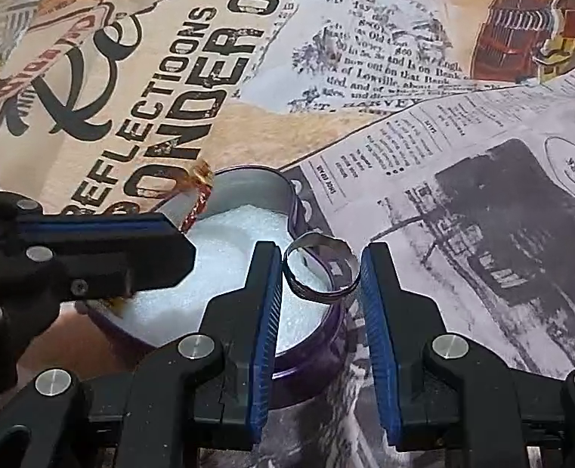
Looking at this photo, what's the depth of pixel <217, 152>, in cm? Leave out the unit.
26.4
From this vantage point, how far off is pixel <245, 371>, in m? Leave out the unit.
0.081
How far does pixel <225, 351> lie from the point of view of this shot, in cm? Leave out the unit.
8.5
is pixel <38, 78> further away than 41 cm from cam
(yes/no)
No.
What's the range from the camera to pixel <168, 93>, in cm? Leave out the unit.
30.6
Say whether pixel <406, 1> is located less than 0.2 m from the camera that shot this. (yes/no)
No.
